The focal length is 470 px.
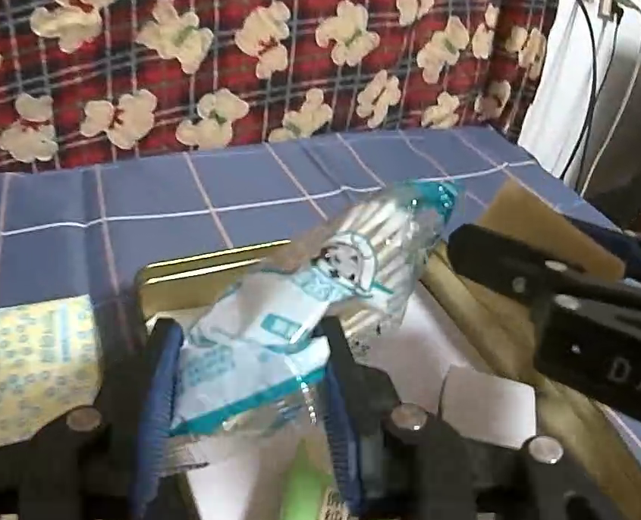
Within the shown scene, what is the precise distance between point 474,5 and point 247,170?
36.3cm

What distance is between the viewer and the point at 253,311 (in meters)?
0.11

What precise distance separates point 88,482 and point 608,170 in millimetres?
1112

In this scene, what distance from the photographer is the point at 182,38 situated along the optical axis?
1.230 ft

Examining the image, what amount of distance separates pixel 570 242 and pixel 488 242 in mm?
29

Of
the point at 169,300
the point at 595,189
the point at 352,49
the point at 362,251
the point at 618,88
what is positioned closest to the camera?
the point at 362,251

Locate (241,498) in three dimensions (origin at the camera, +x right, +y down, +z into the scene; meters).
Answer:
(-0.032, 0.111, 0.192)

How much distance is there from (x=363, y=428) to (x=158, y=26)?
39.0 centimetres

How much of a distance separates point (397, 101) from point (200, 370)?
51.1cm

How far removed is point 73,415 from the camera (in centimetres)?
7.5

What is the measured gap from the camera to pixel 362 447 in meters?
0.08

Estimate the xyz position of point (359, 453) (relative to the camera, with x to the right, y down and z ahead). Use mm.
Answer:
(8, 35, 78)

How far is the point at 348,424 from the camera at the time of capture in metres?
0.08

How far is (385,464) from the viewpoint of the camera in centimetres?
7.7

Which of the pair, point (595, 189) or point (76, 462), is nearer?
point (76, 462)

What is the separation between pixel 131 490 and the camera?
2.56 inches

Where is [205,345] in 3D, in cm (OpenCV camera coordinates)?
(-2.6, 2.0, 10.5)

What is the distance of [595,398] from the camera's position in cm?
9.3

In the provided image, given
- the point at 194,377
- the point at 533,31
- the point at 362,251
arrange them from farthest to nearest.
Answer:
the point at 533,31, the point at 362,251, the point at 194,377

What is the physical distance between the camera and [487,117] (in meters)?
0.63

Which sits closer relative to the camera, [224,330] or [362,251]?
[224,330]

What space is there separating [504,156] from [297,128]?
274 millimetres

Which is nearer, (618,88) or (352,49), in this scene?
(352,49)
